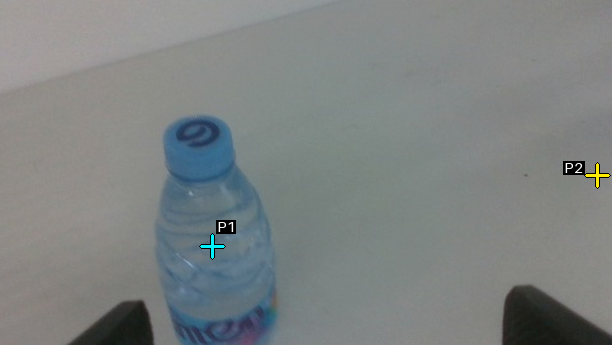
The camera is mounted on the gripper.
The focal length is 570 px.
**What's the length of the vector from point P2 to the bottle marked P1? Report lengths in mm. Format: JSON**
{"answer_mm": 347}

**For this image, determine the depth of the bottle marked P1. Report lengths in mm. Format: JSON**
{"answer_mm": 294}

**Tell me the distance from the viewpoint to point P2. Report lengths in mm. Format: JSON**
{"answer_mm": 478}

